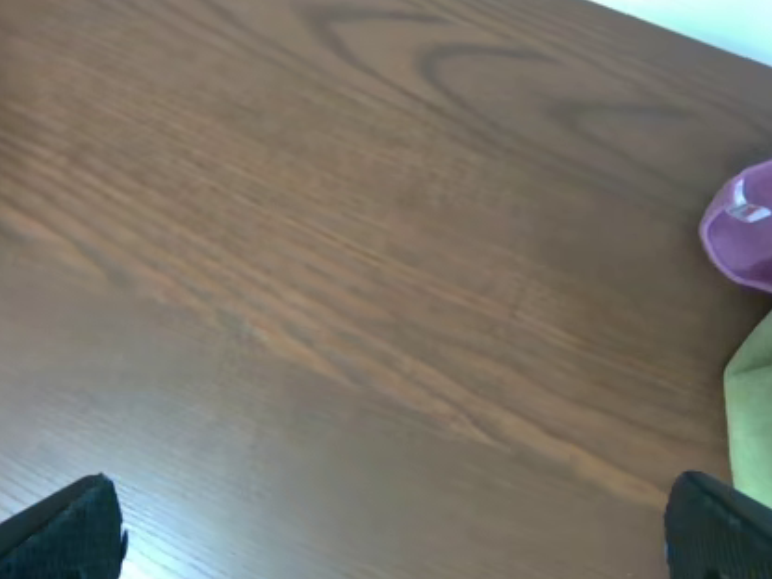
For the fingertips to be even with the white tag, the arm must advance 0.324 meters.
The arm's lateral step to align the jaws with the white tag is 0.244 meters right.
